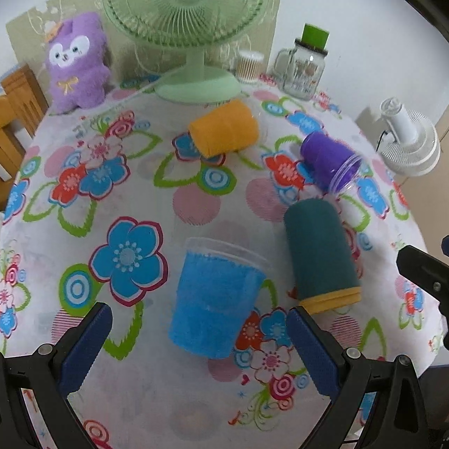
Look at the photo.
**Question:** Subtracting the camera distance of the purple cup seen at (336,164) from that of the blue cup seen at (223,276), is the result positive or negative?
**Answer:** negative

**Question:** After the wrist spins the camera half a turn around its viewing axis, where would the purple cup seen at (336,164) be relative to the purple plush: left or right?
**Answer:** left

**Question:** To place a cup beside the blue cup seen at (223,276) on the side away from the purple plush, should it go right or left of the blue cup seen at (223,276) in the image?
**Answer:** right

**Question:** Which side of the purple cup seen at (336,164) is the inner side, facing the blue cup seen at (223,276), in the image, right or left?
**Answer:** left

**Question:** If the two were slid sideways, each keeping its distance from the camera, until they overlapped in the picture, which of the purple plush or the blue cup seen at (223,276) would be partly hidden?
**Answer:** the purple plush

